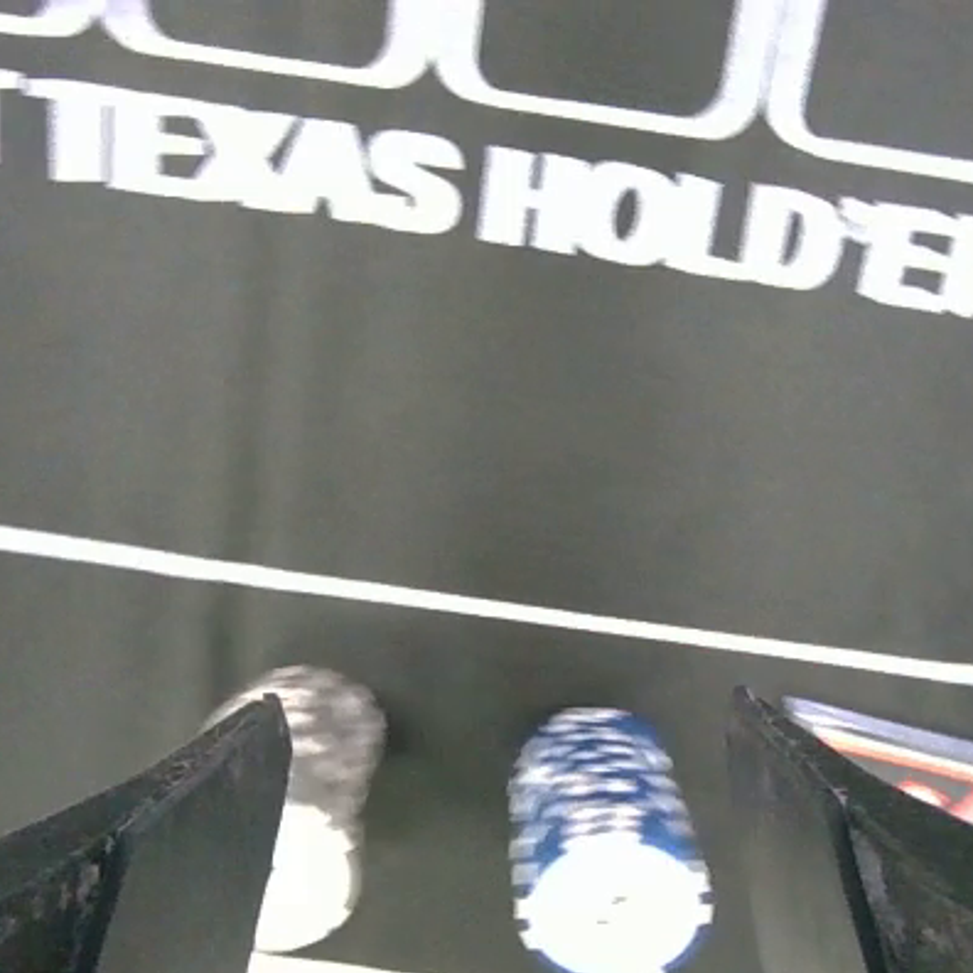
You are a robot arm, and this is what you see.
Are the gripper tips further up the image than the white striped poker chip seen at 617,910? yes
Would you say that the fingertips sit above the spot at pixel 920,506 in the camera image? no
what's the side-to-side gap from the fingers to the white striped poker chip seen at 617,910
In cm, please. right: 2.2
